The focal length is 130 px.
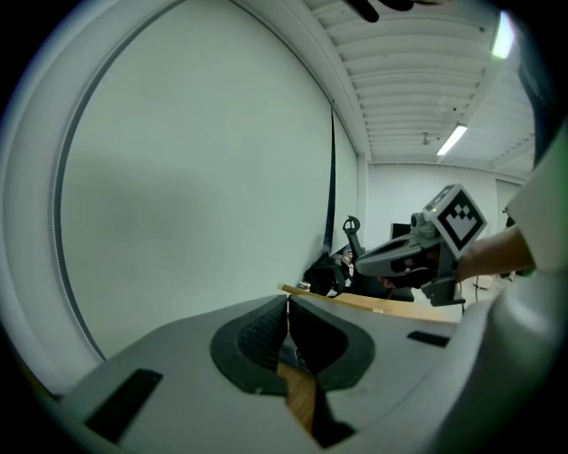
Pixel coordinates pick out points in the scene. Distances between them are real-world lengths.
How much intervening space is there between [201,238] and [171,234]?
0.095 meters

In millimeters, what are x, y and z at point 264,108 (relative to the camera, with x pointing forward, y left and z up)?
(561, 102, 624)

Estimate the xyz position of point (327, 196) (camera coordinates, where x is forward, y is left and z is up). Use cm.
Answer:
(143.4, -47.8, 34.5)

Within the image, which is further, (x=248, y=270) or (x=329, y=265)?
(x=329, y=265)

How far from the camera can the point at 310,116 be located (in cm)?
98.2

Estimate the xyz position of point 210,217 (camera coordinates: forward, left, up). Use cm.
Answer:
(42.4, 25.3, 3.3)

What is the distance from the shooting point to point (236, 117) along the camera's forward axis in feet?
1.467

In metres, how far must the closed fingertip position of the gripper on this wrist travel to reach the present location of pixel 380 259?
0.137

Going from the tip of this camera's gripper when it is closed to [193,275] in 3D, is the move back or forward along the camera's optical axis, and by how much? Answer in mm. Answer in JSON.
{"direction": "forward", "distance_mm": 267}

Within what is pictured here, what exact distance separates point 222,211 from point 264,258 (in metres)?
0.324

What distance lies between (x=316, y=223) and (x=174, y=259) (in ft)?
3.630

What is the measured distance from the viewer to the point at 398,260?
0.141 meters

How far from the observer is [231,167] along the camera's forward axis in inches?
18.47

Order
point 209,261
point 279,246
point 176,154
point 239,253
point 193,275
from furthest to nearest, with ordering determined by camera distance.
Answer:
point 279,246, point 239,253, point 209,261, point 193,275, point 176,154

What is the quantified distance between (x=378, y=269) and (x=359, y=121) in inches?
114.33

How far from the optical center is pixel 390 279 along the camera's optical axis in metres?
0.177

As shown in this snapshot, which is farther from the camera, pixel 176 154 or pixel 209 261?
pixel 209 261

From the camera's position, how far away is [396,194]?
312.1cm

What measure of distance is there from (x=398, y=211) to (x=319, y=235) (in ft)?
11.170

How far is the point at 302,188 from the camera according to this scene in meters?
0.942

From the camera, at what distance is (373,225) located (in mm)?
3461

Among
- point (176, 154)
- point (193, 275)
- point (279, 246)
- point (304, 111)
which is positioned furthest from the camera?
point (304, 111)

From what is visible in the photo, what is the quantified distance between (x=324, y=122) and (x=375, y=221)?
3251 mm

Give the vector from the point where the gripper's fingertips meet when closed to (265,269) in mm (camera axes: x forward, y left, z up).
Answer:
(573, 106, -169)

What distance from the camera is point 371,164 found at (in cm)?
345.1

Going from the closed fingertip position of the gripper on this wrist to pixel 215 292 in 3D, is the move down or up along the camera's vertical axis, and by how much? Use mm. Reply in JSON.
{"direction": "down", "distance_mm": 192}

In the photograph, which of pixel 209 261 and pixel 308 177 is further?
pixel 308 177
